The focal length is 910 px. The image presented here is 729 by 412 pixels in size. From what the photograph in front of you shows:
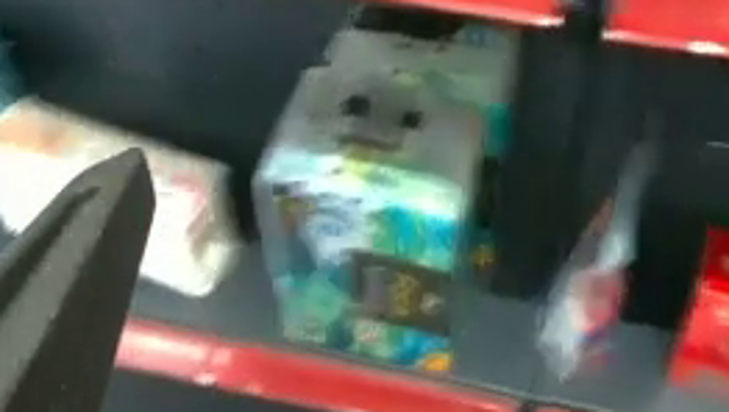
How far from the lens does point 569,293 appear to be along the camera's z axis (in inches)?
25.00

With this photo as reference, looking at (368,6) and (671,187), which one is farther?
(671,187)

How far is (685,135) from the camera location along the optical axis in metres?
0.769

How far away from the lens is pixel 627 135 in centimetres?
78.0

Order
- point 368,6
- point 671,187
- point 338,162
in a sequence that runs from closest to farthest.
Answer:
point 338,162
point 368,6
point 671,187

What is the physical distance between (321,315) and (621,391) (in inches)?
9.39

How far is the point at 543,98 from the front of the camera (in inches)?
29.72

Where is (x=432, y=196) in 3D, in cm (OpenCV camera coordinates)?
(4.5, -0.6, 57.5)

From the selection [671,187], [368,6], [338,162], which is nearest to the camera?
[338,162]

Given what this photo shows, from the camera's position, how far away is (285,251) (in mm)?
640

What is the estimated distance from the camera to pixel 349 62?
0.655 meters

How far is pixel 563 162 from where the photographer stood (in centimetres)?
79.8

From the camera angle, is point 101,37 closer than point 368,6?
No

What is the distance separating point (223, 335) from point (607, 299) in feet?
0.979

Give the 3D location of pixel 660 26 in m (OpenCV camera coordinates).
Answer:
(0.133, -0.080, 0.399)

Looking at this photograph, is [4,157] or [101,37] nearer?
[4,157]

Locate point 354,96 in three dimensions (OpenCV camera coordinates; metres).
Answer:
(-0.005, -0.075, 0.629)

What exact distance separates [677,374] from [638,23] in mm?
376

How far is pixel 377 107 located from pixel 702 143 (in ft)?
1.051

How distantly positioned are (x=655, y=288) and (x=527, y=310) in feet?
0.375

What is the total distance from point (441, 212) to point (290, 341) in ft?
0.677

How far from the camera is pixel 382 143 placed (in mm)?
600

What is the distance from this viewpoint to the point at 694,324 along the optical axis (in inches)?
25.19
